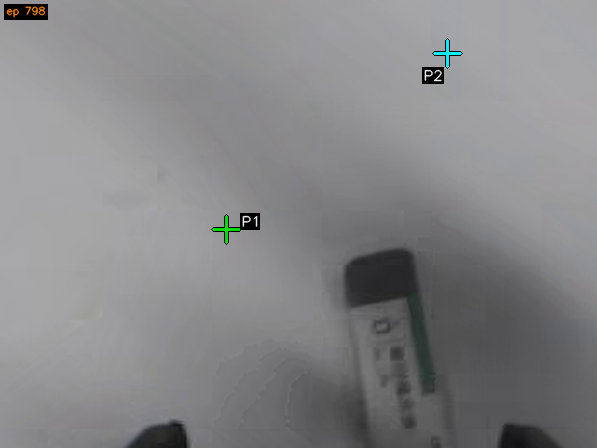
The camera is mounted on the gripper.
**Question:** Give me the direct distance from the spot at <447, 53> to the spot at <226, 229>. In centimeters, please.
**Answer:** 6.3 centimeters

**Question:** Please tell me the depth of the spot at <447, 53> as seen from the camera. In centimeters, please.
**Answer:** 19.0 centimeters

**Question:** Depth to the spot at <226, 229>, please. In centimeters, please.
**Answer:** 18.5 centimeters

